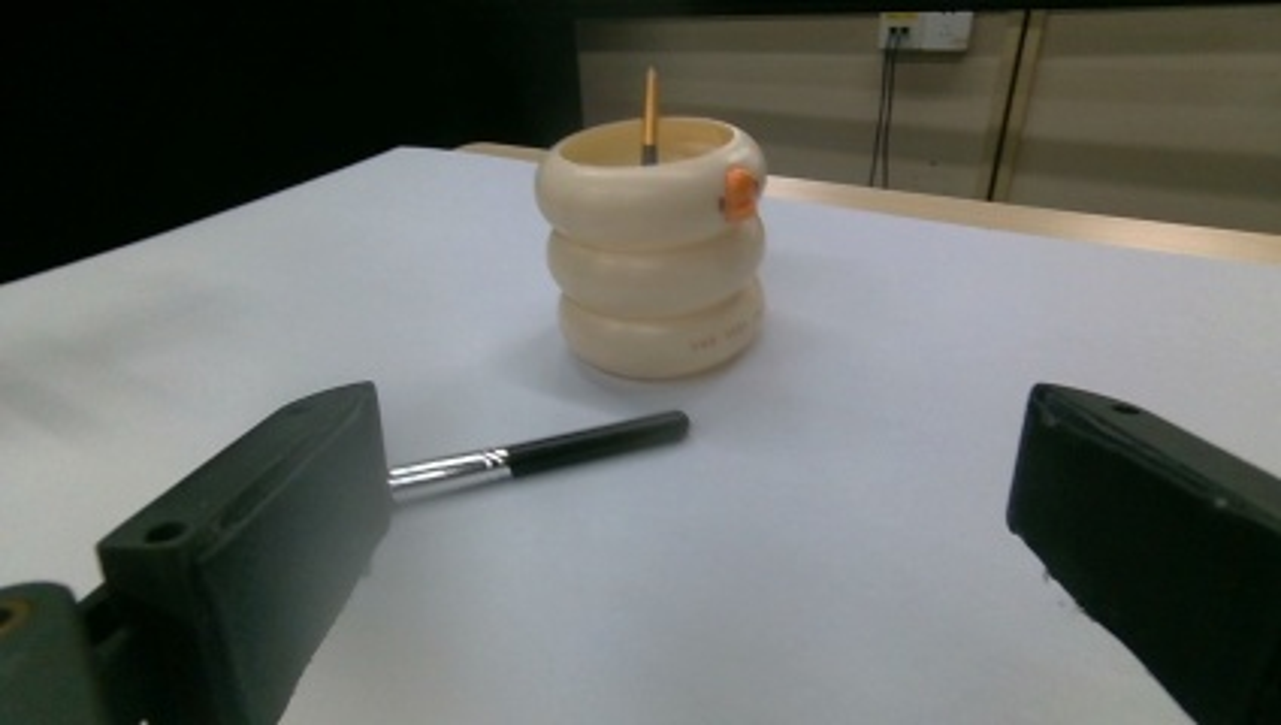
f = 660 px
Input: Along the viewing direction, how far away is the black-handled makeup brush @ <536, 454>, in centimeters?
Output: 26.1cm
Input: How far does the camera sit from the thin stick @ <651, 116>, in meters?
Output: 0.319m
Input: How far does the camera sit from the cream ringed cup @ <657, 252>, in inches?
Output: 10.7in
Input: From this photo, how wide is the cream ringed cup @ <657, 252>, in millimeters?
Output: 96mm
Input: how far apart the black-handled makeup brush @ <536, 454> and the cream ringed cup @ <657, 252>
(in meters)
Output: 0.096m
